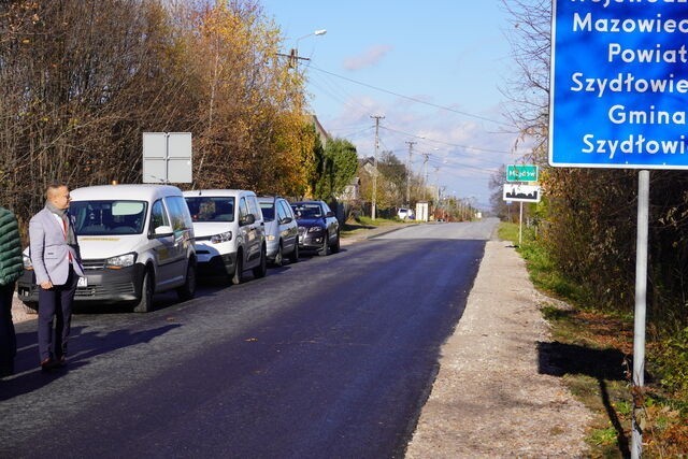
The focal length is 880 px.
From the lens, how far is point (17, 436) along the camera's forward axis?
21.1 feet

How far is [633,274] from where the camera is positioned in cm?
1334

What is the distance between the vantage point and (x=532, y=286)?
61.6 ft

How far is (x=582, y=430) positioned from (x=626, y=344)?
195 inches

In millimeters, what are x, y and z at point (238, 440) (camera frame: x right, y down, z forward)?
(-778, 1547, 6430)

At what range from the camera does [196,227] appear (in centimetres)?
1820

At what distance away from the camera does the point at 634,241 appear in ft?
41.4

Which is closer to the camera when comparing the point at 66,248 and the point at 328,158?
the point at 66,248

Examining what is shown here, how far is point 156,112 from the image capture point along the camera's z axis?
26.2 m

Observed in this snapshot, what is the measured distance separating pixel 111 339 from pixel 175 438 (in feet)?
15.8

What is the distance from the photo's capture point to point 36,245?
29.1 ft

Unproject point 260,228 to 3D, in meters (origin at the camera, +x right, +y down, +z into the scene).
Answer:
(-1.93, -0.02, 20.25)

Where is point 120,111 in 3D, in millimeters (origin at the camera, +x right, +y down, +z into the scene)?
(-5986, -3174, 23500)

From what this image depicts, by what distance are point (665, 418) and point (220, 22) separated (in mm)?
29851

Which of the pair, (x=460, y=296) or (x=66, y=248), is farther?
(x=460, y=296)

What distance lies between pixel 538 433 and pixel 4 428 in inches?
160

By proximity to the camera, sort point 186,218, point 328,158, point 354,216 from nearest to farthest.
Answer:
point 186,218, point 328,158, point 354,216

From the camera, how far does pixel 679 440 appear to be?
6.09m

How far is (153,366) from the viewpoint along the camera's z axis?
9.20 metres

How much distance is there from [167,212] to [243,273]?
579 centimetres

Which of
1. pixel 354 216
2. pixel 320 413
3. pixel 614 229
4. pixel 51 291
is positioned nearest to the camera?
pixel 320 413

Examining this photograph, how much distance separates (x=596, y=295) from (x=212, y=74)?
64.4 feet

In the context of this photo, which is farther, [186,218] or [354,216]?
[354,216]
